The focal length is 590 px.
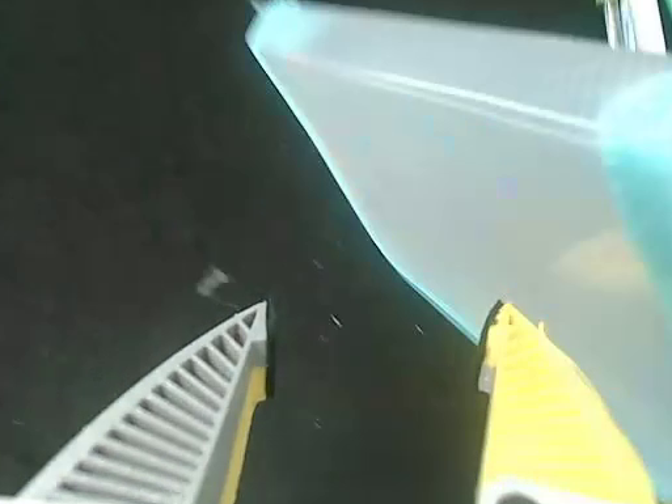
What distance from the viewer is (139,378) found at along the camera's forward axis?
0.287 meters

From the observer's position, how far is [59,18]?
312 mm

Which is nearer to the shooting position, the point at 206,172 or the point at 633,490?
the point at 633,490

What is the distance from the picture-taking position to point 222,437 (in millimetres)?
98

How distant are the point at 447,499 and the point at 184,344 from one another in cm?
14.5

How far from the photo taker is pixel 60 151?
30.2 centimetres

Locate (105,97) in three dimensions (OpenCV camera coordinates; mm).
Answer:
(-119, -80, 307)

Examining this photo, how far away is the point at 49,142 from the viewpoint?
303mm

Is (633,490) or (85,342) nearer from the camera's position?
(633,490)

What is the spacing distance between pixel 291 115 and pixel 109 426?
23.5 cm

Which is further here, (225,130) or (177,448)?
(225,130)

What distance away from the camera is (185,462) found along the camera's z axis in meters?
0.089

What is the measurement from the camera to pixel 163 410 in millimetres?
98

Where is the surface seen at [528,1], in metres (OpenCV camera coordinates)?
(0.103, -0.134, 0.316)

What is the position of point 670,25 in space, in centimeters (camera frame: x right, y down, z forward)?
(17.4, -11.8, 30.9)

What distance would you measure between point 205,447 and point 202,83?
9.89 inches

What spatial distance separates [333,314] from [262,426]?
62mm

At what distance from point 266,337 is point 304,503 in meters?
0.188

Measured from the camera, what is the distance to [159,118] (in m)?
0.306

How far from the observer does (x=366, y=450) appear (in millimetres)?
288

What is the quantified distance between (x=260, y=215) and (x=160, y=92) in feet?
0.277
